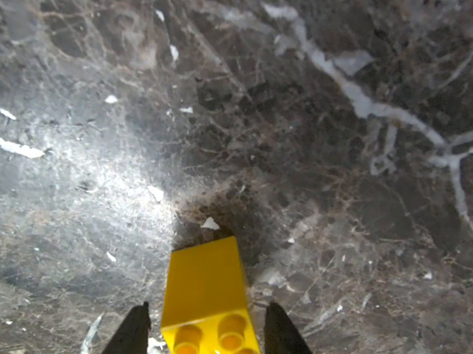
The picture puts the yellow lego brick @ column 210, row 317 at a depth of 10 centimeters.
